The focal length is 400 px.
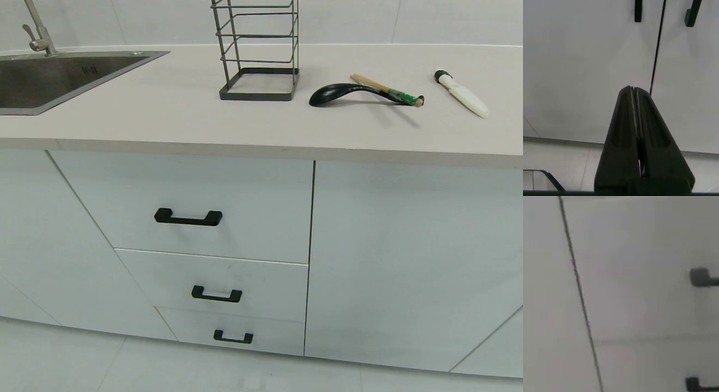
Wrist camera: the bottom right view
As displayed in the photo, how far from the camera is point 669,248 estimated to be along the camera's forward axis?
1.506ft

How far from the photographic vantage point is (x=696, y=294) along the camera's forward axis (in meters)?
0.507

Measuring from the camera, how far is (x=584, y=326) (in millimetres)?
542

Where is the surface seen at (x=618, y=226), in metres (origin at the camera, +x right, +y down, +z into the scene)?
(-0.003, -0.070, 0.437)

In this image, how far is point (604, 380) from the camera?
2.062 feet

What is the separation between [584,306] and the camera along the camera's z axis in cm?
51.9

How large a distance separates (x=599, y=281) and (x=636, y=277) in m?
0.046

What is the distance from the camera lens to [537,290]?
0.496m

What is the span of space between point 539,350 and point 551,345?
2.2 centimetres

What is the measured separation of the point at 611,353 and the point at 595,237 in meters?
0.202

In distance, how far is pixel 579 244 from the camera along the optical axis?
0.450 m

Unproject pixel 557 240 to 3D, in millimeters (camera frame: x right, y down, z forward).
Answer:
(-71, -59, 448)

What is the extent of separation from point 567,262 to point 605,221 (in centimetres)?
7.0

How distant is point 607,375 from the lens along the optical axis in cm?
61.8

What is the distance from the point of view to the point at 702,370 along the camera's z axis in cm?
61.4

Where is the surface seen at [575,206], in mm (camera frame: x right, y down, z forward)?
(-47, -89, 419)
